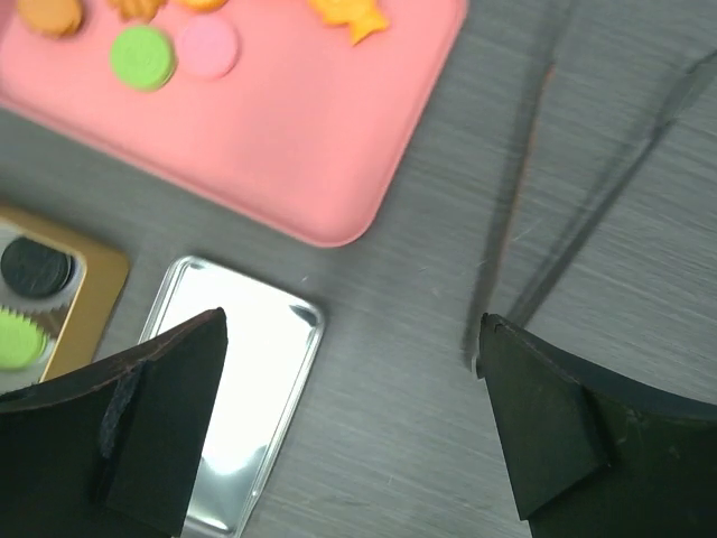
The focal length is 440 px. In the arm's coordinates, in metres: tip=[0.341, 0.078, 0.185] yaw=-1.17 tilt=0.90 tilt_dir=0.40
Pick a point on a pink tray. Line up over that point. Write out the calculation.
Pink tray: at (295, 140)
Going straight down, the gripper lands at: (356, 298)
Gap right in the image ≈ -0.044 m
Gap up in the image ≈ 0.114 m
Image right, in the arm's axes = (cos(yaw), sin(yaw)) = (cos(-1.17), sin(-1.17)) = (0.390, -0.921)
Image up, in the arm's axes = (-sin(yaw), cos(yaw)) = (0.921, 0.390)
Move = gap right · image right + gap up · image up = -0.044 · (0.390, -0.921) + 0.114 · (0.921, 0.390) = (0.088, 0.085) m
Target = tip + move = (0.341, 0.078) + (0.088, 0.085) = (0.429, 0.163) m
Distance to move = √(0.088² + 0.085²) = 0.122 m
Lined up already (within 0.02 m)? 0.122 ≥ 0.02, so no
